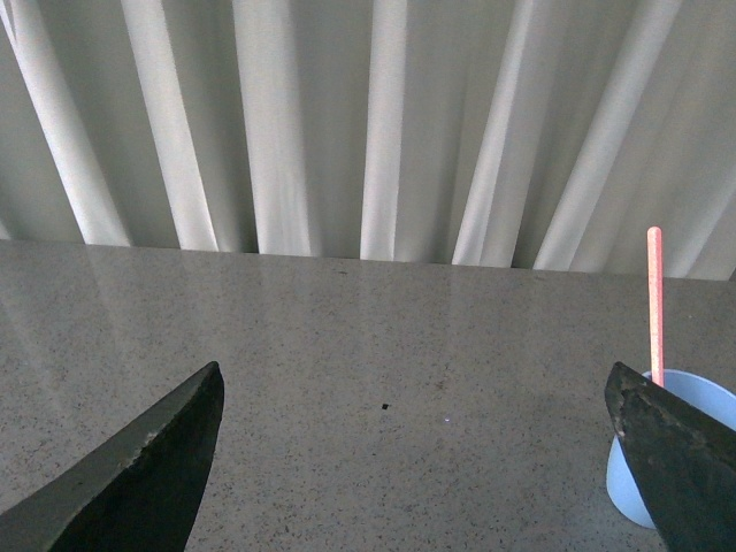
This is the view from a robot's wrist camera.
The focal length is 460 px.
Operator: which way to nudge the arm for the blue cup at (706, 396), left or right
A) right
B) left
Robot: A
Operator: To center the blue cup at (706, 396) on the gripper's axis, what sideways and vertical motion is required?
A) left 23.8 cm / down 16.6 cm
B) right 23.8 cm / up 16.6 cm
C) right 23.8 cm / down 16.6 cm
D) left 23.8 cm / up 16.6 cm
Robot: C
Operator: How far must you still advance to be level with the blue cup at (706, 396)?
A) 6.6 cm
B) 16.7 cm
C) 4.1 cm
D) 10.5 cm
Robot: B
